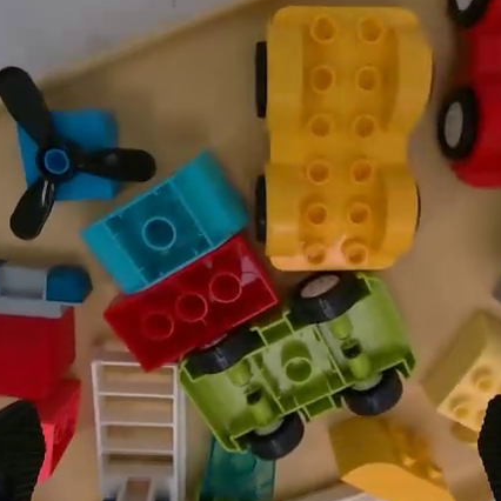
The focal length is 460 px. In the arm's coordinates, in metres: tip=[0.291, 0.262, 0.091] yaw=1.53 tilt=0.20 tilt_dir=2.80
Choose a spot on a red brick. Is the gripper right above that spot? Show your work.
Red brick: pixel (191, 304)
Where the gripper would land: (249, 284)
Offset right in the image ≈ -0.023 m
Offset up in the image ≈ -0.008 m
Image right, in the arm's axes = (cos(yaw), sin(yaw)) = (cos(1.53), sin(1.53)) = (0.041, 0.999)
Image up, in the arm's axes = (-sin(yaw), cos(yaw)) = (-0.999, 0.041)
Move = offset right × image right + offset up × image up = -0.023 × (0.041, 0.999) + (-0.008) × (-0.999, 0.041) = (0.007, -0.023) m
New position = tip + move = (0.291, 0.262) + (0.007, -0.023) = (0.298, 0.239) m
Length of the move = √(0.007² + (-0.023)²) = 0.024 m
Lined up (within 0.02 m)? 0.024 ≥ 0.02, so no
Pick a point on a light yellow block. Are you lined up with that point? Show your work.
Light yellow block: pixel (487, 372)
Where the gripper would land: (249, 284)
Offset right in the image ≈ 0.109 m
Offset up in the image ≈ -0.049 m
Image right, in the arm's axes = (cos(yaw), sin(yaw)) = (cos(1.53), sin(1.53)) = (0.041, 0.999)
Image up, in the arm's axes = (-sin(yaw), cos(yaw)) = (-0.999, 0.041)
Move = offset right × image right + offset up × image up = 0.109 × (0.041, 0.999) + (-0.049) × (-0.999, 0.041) = (0.053, 0.107) m
New position = tip + move = (0.291, 0.262) + (0.053, 0.107) = (0.344, 0.369) m
Length of the move = √(0.053² + 0.107²) = 0.119 m
Lined up (within 0.02 m)? 0.119 ≥ 0.02, so no
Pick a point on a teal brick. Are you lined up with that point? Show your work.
Teal brick: pixel (164, 222)
Where the gripper would land: (249, 284)
Offset right in the image ≈ -0.032 m
Offset up in the image ≈ 0.025 m
Image right, in the arm's axes = (cos(yaw), sin(yaw)) = (cos(1.53), sin(1.53)) = (0.041, 0.999)
Image up, in the arm's axes = (-sin(yaw), cos(yaw)) = (-0.999, 0.041)
Move = offset right × image right + offset up × image up = -0.032 × (0.041, 0.999) + 0.025 × (-0.999, 0.041) = (-0.026, -0.031) m
New position = tip + move = (0.291, 0.262) + (-0.026, -0.031) = (0.265, 0.231) m
Length of the move = √((-0.026)² + (-0.031)²) = 0.040 m
Lined up (within 0.02 m)? 0.040 ≥ 0.02, so no
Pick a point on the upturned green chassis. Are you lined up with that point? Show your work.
Upturned green chassis: pixel (298, 369)
Where the gripper would land: (249, 284)
Offset right in the image ≈ 0.022 m
Offset up in the image ≈ -0.043 m
Image right, in the arm's axes = (cos(yaw), sin(yaw)) = (cos(1.53), sin(1.53)) = (0.041, 0.999)
Image up, in the arm's axes = (-sin(yaw), cos(yaw)) = (-0.999, 0.041)
Move = offset right × image right + offset up × image up = 0.022 × (0.041, 0.999) + (-0.043) × (-0.999, 0.041) = (0.044, 0.020) m
New position = tip + move = (0.291, 0.262) + (0.044, 0.020) = (0.335, 0.282) m
Length of the move = √(0.044² + 0.020²) = 0.048 m
Lined up (within 0.02 m)? 0.048 ≥ 0.02, so no
